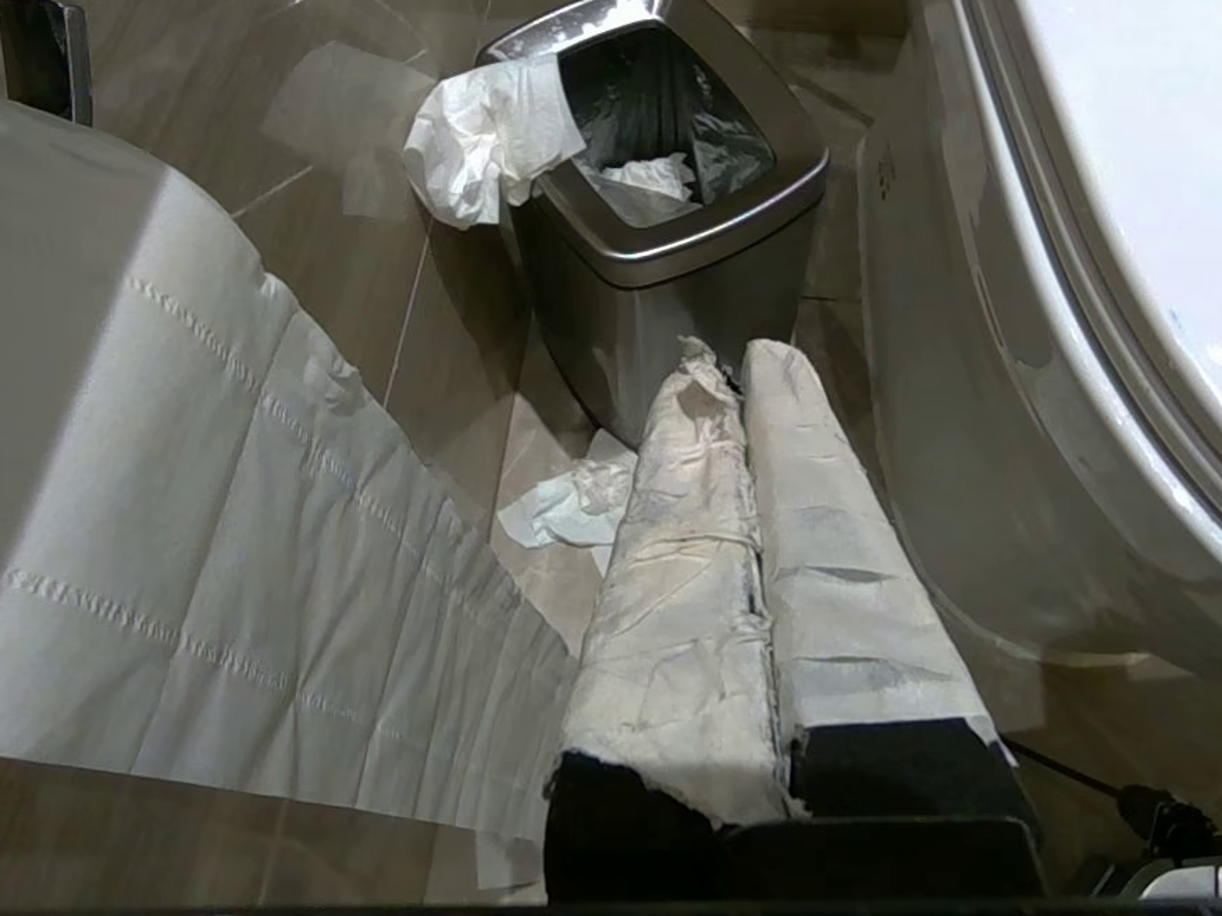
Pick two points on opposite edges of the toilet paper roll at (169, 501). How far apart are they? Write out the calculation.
True size ≈ 10.3 cm
Edge pixels: (127, 772), (216, 205)
Apparent size = √((216 − 127)² + (772 − 205)²) = 574 px
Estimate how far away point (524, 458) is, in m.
0.808
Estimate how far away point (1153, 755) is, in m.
0.675
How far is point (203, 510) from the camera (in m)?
0.173
